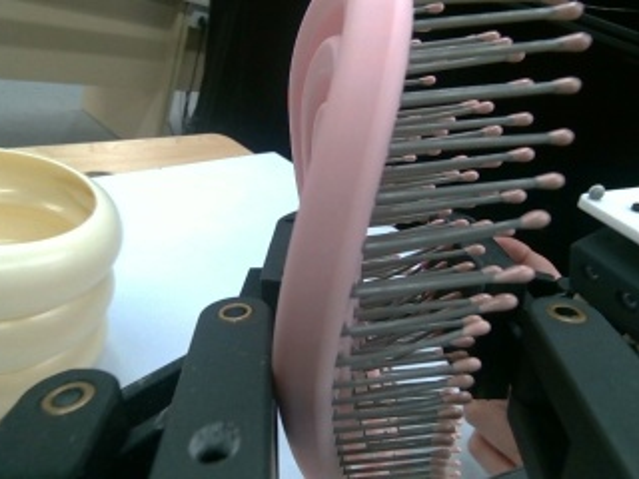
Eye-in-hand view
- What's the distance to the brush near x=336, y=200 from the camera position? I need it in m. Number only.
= 0.058
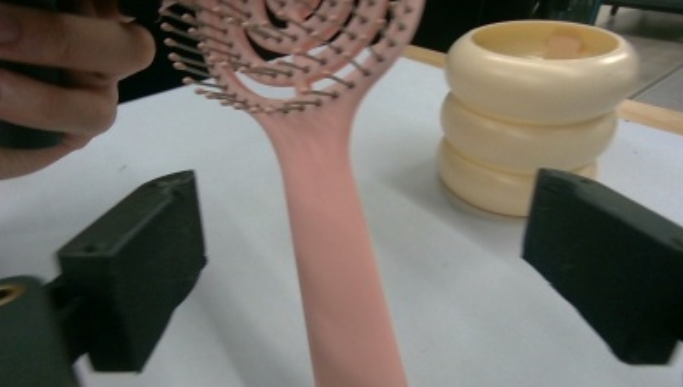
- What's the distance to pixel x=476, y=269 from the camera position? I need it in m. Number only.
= 0.214
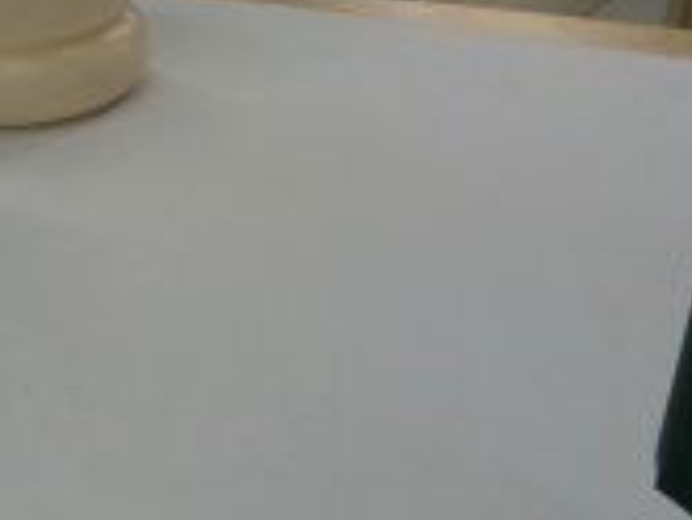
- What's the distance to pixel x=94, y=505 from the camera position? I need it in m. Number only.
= 0.186
